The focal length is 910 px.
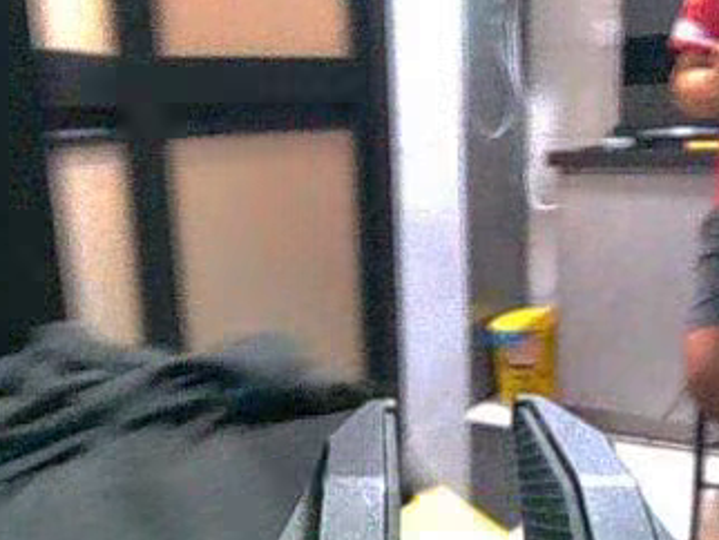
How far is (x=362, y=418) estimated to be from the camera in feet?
0.337

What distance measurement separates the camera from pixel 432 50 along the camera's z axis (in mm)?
1252

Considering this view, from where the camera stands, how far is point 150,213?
0.953m

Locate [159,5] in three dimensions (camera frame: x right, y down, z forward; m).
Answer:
(-0.205, -0.272, 0.947)

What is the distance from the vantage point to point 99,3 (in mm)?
905

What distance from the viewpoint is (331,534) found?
3.26 inches

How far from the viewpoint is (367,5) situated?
1142 millimetres

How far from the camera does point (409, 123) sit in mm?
1222

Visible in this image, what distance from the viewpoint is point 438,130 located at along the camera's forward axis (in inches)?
50.52

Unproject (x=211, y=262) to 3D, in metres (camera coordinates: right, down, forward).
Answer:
(-0.164, -0.008, 1.009)

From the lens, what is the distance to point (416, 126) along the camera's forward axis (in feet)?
4.058
